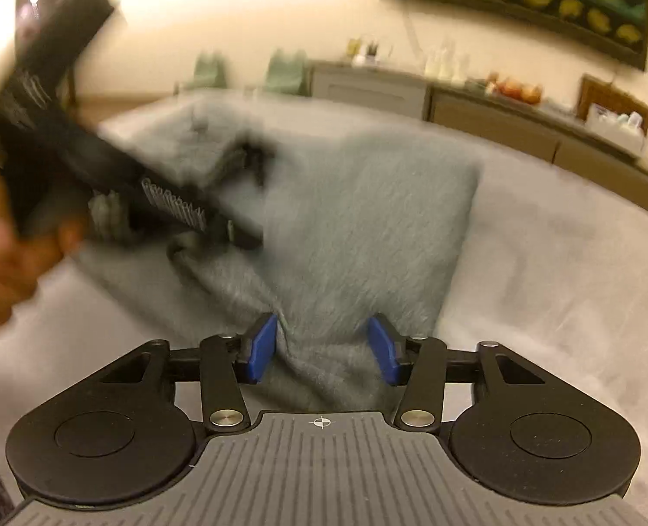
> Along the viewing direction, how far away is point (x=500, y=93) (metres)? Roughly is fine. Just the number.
1.32
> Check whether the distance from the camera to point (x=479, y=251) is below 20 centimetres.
no
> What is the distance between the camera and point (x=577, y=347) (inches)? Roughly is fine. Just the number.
7
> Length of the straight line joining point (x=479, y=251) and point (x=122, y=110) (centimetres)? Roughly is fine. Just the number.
418
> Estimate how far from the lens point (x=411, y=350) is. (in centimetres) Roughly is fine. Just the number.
10
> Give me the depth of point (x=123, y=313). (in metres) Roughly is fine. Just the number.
0.20
